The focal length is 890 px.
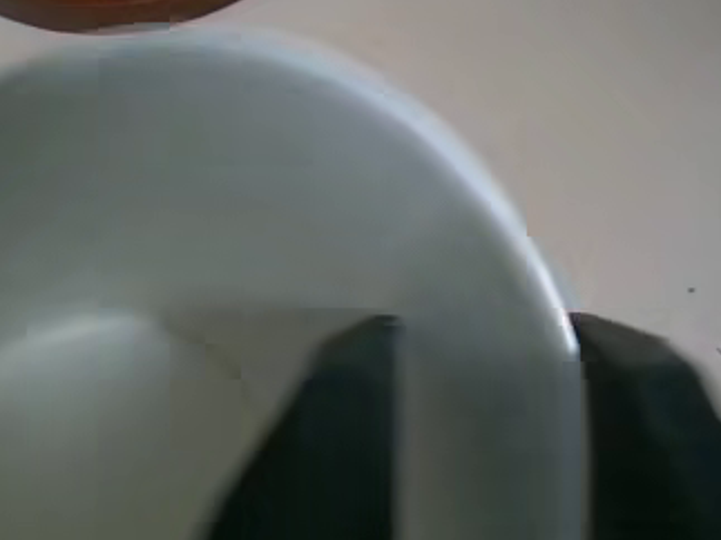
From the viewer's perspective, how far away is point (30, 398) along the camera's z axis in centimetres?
12.6

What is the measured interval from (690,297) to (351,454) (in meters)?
0.124

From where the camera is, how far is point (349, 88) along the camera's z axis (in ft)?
0.281

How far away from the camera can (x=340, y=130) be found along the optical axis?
88 mm

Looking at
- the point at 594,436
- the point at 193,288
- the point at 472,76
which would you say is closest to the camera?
the point at 594,436

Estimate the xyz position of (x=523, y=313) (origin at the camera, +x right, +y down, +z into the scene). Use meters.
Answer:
(0.016, 0.004, 0.085)

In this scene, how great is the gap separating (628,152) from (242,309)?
0.322 feet

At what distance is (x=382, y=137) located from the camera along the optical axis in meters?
0.089

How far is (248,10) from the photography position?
0.620 ft

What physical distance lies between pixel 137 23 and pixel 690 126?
0.117 metres

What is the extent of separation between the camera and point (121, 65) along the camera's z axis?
0.291 ft

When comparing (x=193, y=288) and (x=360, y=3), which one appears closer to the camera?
(x=193, y=288)

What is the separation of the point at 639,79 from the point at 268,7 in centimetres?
8.1

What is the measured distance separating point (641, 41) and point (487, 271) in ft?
0.399

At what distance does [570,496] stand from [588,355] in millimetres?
13

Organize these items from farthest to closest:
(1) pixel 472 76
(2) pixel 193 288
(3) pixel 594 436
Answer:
(1) pixel 472 76 → (2) pixel 193 288 → (3) pixel 594 436

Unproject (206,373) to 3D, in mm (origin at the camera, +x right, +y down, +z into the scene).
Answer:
(-23, 16, 132)

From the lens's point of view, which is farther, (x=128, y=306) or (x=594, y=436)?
(x=128, y=306)

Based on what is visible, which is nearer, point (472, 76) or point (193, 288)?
point (193, 288)

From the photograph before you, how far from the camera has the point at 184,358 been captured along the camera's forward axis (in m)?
0.131

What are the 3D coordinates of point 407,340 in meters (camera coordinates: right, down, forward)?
(0.005, 0.008, 0.098)

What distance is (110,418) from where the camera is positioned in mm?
129

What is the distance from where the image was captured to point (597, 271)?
6.87 inches
